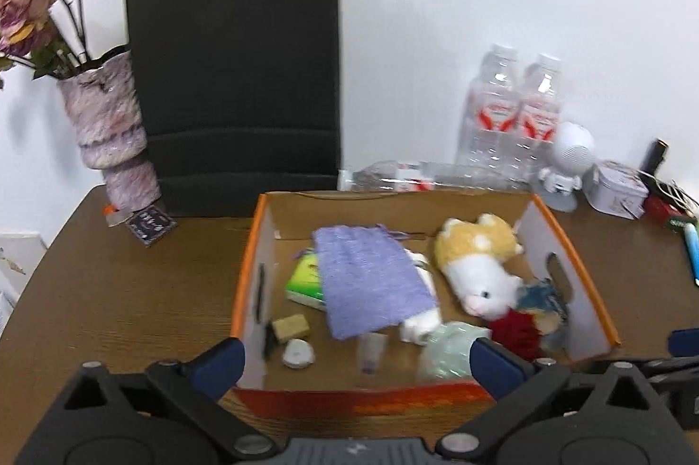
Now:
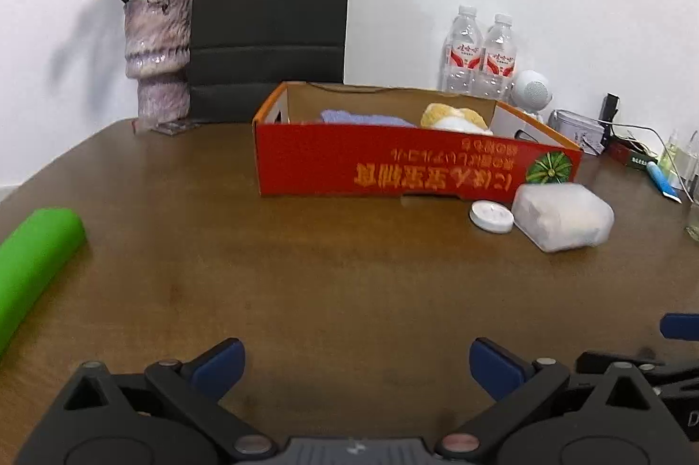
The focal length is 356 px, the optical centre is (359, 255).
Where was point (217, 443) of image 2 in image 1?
on the gripper
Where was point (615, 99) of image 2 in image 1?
[663, 147]
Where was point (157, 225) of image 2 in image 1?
hidden
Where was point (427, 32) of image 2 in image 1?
[449, 75]
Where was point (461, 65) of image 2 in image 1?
[490, 127]
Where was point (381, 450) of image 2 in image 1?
on the gripper
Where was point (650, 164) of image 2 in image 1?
[689, 227]
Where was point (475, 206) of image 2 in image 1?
hidden
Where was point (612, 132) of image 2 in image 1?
[654, 188]
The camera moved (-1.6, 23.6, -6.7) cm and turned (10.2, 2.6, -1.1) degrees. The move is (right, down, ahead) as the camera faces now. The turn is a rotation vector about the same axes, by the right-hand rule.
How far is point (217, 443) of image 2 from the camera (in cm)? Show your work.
In image 1: it moves with the camera, so can't triangulate
Depth ≈ 5.9 cm
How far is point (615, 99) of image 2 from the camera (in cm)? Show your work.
In image 1: (663, 147)
Lens distortion: too large to triangulate
Depth ≈ 55.8 cm
